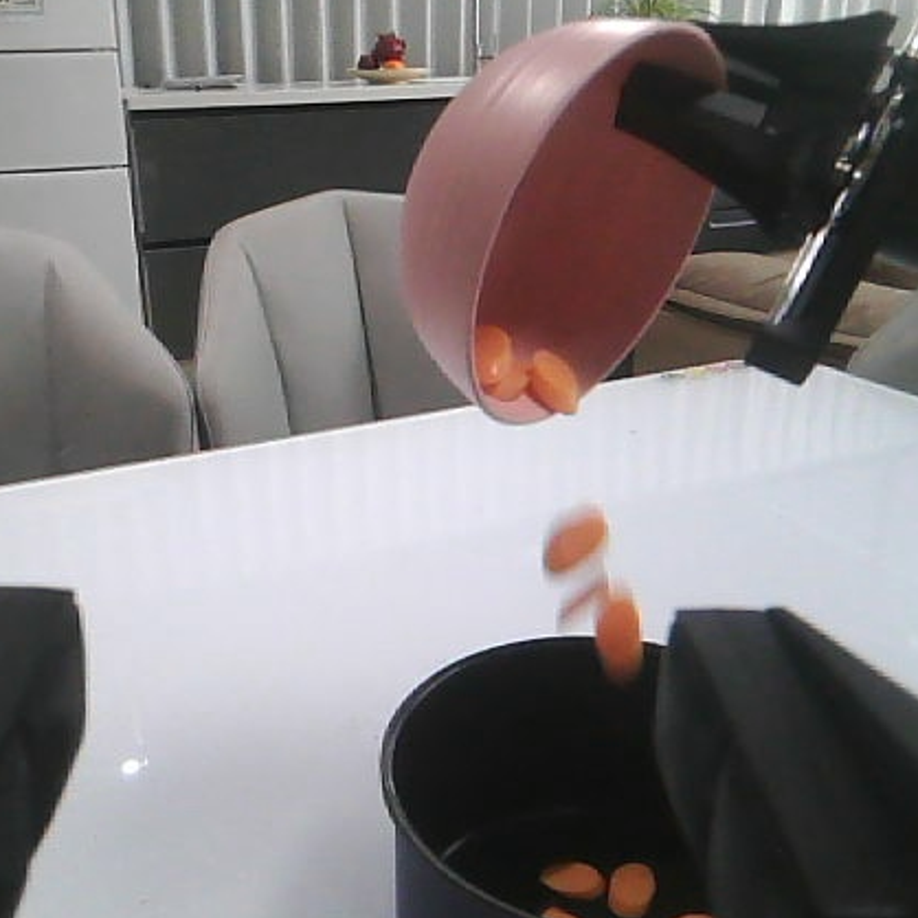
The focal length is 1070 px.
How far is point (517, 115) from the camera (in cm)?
29.5
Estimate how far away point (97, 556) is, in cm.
74.7
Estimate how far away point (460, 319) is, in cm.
31.0
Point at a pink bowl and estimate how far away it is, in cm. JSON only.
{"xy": [550, 225], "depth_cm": 40.0}
